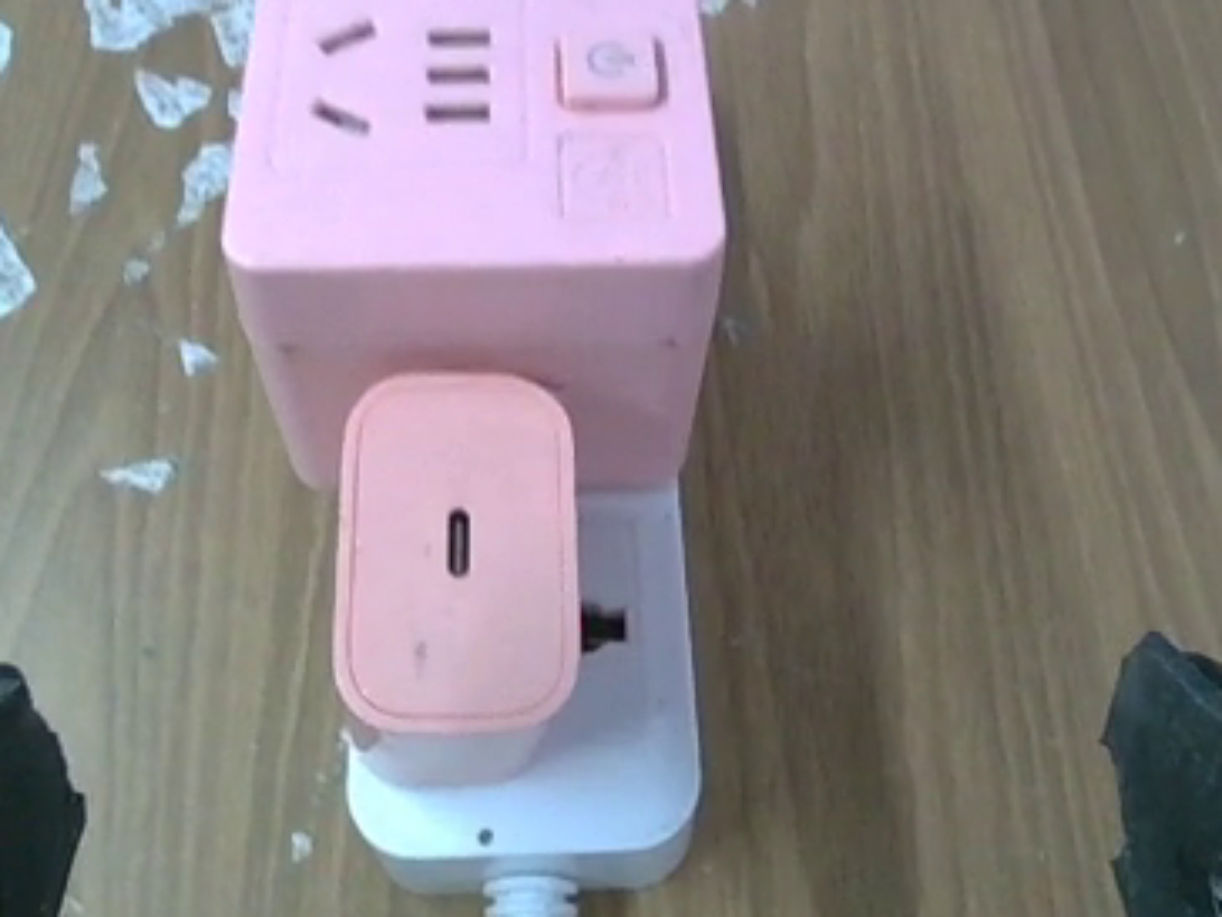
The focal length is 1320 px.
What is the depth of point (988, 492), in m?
0.234
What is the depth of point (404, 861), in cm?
17.6
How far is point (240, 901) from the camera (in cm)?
19.9
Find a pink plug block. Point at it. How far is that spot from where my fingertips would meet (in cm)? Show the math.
Where the fingertips would meet: pixel (589, 739), depth ≈ 9.6 cm
Pink plug block: pixel (478, 156), depth ≈ 15.8 cm
Ahead = object depth - fingertip depth = 15.8 - 9.6 = 6.2 cm
Right of the fingertips ≈ -1.3 cm
Down from the fingertips ≈ -4.9 cm
Straight-line distance = √(ahead² + right² + down²) = √(6.2² + (-1.3)² + (-4.9)²) = 8.0 cm
